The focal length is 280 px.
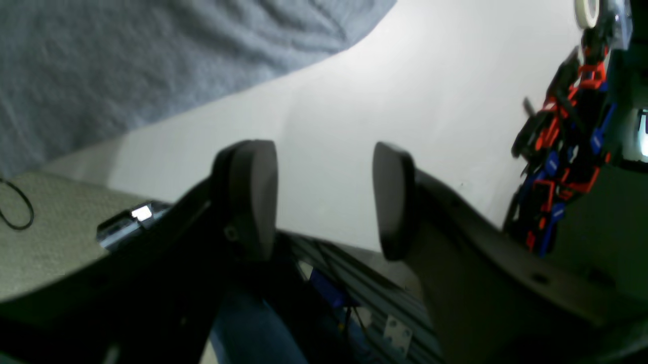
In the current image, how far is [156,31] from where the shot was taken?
16.6cm

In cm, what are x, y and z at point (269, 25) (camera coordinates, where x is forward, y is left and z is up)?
(19.9, 4.0, 11.3)

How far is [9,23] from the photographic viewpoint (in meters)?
0.13

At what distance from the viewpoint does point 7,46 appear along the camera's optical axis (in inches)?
5.31

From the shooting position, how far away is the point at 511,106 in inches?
17.79

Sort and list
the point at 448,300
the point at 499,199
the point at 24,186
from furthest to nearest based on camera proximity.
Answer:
the point at 24,186 → the point at 499,199 → the point at 448,300

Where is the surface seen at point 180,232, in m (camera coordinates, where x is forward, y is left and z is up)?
(0.069, 0.036, -0.013)

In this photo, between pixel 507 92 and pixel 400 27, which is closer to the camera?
pixel 400 27

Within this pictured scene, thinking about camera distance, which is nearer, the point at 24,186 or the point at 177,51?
the point at 177,51

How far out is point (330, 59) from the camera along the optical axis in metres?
0.23

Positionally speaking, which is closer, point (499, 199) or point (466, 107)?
point (466, 107)

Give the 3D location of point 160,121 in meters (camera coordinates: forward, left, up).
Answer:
(0.178, 0.106, 0.039)

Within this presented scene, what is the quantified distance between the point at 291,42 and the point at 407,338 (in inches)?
20.62

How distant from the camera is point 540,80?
1.636ft

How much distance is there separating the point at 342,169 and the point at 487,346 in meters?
0.22

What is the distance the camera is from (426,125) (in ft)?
1.08

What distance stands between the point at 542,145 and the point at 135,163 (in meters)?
0.63

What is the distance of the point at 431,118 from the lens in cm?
33.2

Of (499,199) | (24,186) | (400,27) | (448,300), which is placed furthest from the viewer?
(24,186)

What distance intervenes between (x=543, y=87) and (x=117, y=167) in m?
0.66

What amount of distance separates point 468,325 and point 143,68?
0.673 feet

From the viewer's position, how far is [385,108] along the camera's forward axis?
283 millimetres

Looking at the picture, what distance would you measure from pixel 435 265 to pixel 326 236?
205 mm
